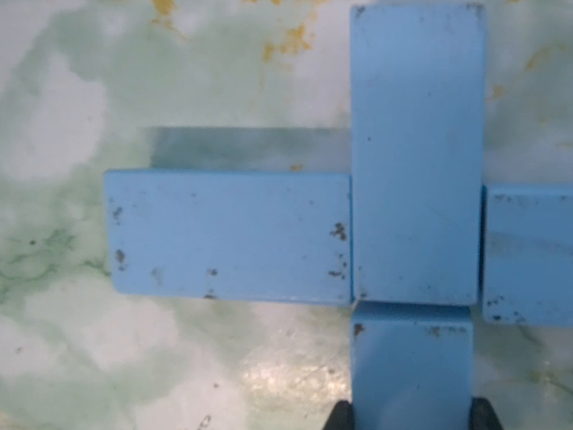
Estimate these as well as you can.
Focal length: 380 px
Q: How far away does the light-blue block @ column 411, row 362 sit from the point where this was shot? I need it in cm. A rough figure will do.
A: roughly 8 cm
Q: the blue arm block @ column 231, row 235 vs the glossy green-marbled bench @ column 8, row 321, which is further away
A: the glossy green-marbled bench
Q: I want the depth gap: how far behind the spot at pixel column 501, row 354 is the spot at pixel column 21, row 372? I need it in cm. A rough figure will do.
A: roughly 6 cm
